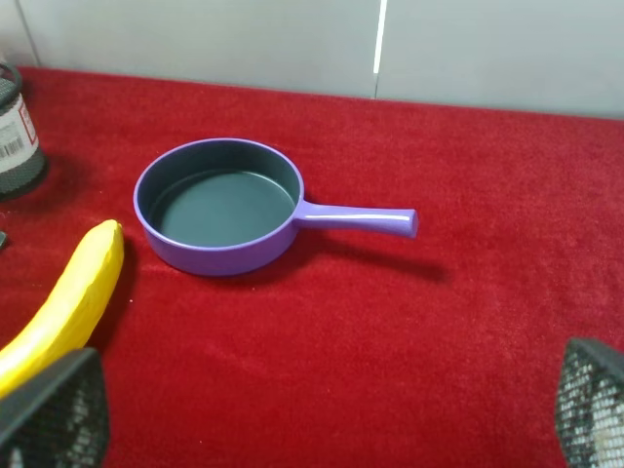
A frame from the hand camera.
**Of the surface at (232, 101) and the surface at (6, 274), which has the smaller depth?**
The surface at (6, 274).

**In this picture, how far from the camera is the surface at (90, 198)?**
Approx. 55.7cm.

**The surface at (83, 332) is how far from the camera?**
Approx. 43.4cm.

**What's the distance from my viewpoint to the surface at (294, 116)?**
Approx. 66.3cm.

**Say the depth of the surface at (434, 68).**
Approx. 69.0cm.

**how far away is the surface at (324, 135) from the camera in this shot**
Approx. 63.9cm.

